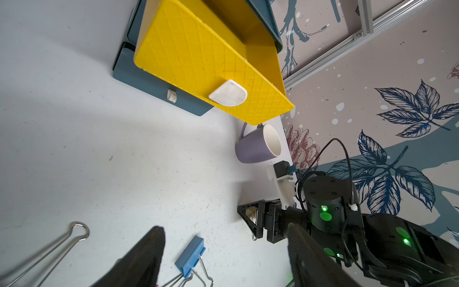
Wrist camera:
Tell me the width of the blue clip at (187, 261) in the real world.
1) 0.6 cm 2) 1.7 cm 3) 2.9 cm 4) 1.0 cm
3
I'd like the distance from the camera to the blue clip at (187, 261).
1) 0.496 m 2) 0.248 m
2
